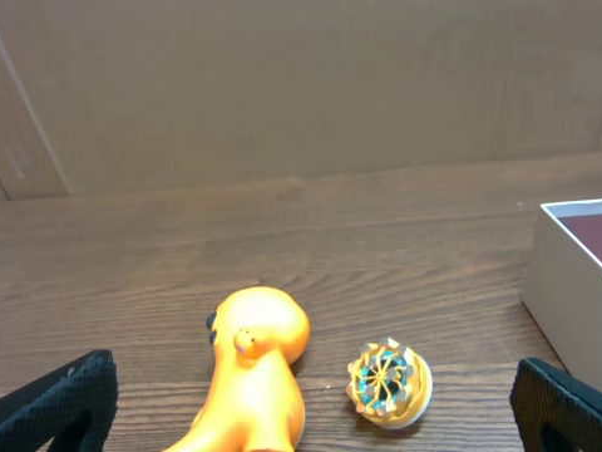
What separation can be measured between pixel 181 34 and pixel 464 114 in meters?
0.392

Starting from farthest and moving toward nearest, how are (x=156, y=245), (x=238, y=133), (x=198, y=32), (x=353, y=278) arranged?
(x=238, y=133), (x=198, y=32), (x=156, y=245), (x=353, y=278)

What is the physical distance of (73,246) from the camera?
1.684 ft

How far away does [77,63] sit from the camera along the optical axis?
0.553m

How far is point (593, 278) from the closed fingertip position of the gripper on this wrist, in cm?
21.9

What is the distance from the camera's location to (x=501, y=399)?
0.258 meters

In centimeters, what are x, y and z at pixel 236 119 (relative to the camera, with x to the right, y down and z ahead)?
(-9.0, -14.9, 57.7)

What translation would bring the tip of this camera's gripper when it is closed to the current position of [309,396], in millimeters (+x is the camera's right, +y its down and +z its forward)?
(3, 84, 186)

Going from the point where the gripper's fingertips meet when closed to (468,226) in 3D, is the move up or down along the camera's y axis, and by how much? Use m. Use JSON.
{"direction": "up", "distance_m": 0.033}

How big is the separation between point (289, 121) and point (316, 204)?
13.2 cm

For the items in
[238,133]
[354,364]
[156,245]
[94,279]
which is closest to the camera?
[354,364]

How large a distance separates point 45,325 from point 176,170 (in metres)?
0.300

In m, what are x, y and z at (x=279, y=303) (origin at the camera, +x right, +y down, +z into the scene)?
(-0.015, 0.055, 0.290)

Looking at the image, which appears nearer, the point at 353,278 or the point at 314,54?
the point at 353,278

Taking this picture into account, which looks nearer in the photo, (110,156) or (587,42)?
(587,42)

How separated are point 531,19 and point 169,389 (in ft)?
1.866

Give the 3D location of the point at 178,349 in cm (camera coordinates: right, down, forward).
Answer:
(-10.0, 10.1, 33.6)

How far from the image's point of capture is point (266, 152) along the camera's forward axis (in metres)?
0.599

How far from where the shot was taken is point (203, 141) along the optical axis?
1.955 feet

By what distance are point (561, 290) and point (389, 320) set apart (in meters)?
0.127

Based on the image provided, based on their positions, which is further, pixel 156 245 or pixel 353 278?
pixel 156 245

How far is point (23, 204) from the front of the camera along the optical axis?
25.95 inches

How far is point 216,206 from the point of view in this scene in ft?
1.845

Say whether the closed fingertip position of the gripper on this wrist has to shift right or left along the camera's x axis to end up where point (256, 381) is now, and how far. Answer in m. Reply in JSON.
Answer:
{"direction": "left", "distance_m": 0.027}

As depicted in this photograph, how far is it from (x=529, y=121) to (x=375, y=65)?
23.3cm

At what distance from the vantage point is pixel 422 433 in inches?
9.72

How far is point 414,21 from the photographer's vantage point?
1.640 feet
